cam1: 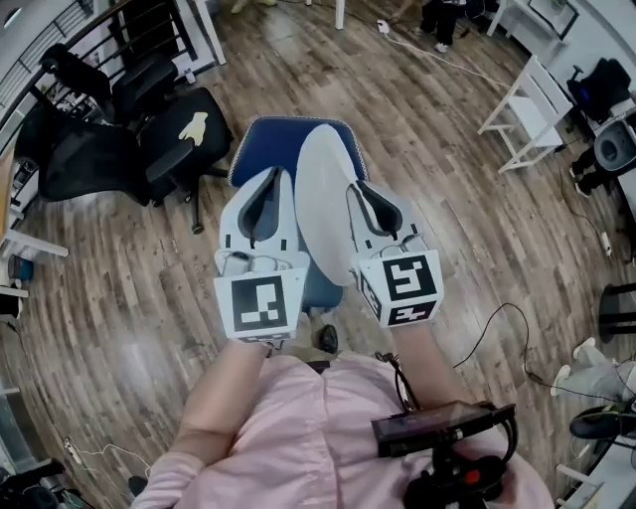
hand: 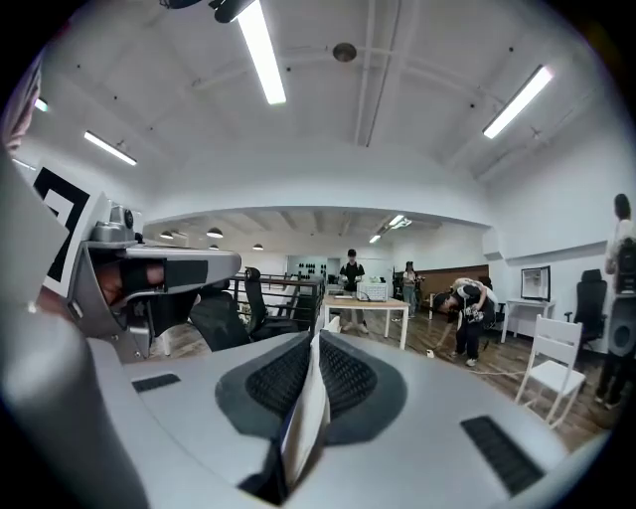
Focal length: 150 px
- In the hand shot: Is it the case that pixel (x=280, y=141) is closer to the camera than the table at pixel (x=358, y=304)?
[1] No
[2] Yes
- [1] No
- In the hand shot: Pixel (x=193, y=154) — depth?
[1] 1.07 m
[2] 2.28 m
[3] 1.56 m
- [2] 2.28 m
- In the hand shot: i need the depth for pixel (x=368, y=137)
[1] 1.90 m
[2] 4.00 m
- [1] 1.90 m
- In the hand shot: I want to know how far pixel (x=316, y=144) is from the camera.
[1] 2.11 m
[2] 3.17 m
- [1] 2.11 m
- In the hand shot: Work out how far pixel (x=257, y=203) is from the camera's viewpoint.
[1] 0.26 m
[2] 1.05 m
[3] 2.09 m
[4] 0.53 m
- [3] 2.09 m
